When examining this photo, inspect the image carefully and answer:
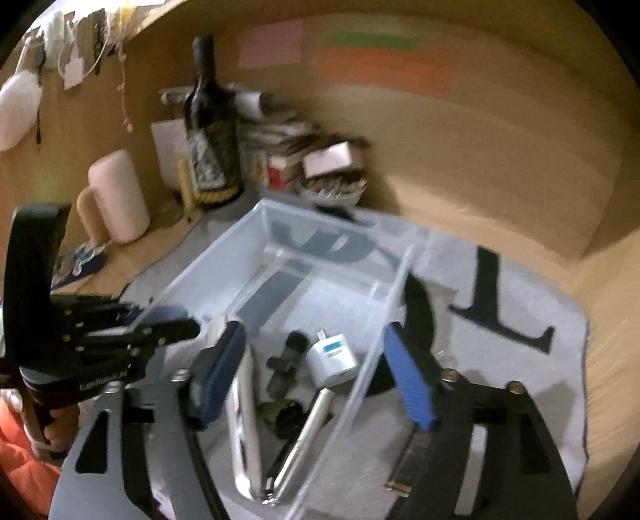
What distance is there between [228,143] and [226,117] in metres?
0.038

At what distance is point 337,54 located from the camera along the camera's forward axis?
27.6cm

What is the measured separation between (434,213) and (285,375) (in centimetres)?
33.5

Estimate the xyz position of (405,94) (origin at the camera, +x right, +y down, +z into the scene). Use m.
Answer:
(0.132, -0.248, 0.275)

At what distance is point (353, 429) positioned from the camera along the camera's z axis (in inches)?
6.34

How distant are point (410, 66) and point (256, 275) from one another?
35.4 cm

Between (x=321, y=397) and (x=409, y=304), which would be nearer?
(x=321, y=397)

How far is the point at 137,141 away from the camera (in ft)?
1.037

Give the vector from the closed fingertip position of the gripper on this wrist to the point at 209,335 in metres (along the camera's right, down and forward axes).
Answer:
(-0.085, 0.019, 0.051)

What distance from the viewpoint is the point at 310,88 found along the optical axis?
0.336m

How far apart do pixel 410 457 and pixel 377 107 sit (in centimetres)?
42.3

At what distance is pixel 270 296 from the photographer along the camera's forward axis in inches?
10.08

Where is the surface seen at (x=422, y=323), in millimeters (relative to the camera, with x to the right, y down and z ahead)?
(112, 60, 233)

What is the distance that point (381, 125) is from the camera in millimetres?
326

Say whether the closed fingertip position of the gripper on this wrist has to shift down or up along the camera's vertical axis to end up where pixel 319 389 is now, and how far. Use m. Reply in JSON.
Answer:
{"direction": "down", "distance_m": 0.062}

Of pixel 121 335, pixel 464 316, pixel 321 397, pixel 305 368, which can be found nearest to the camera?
pixel 121 335

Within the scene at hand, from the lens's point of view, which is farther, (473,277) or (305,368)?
(473,277)

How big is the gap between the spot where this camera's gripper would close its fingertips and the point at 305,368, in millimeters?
85

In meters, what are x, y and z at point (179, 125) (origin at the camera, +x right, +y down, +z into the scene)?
(-0.228, -0.239, 0.323)

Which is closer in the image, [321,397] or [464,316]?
[321,397]

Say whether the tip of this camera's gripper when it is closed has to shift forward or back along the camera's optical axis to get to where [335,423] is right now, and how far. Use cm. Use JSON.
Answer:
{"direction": "forward", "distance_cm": 3.6}

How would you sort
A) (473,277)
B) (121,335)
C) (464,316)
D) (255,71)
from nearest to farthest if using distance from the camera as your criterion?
1. (121,335)
2. (464,316)
3. (473,277)
4. (255,71)

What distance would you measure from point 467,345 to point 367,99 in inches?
14.14

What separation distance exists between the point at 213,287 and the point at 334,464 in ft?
0.613

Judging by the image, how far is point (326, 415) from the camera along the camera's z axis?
0.552 ft

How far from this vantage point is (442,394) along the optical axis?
6.4 centimetres

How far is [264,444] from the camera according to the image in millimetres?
150
